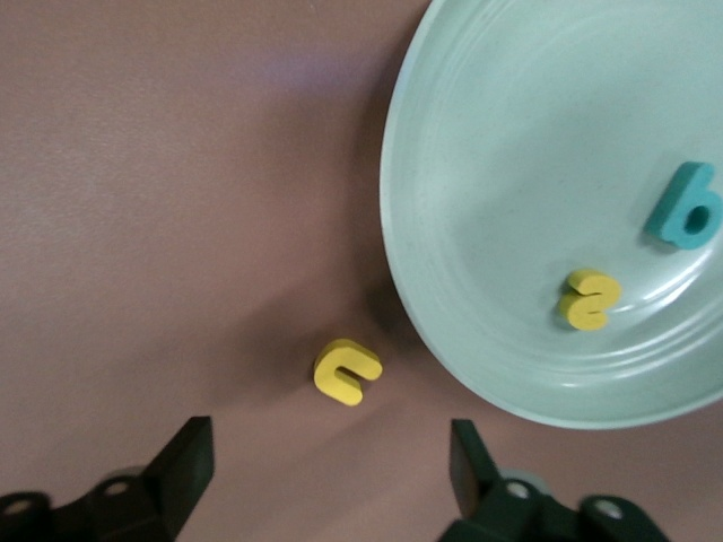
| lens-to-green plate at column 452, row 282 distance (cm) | 17.0 |
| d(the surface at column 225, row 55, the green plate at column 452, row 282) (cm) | 11.4 |
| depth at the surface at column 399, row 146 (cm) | 13.9 |
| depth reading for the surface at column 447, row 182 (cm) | 16.2 |
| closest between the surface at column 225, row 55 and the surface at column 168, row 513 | surface at column 168, row 513 |
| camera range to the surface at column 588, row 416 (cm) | 17.9 |
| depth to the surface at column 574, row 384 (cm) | 18.6 |
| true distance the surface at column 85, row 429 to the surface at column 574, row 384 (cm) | 20.6 |
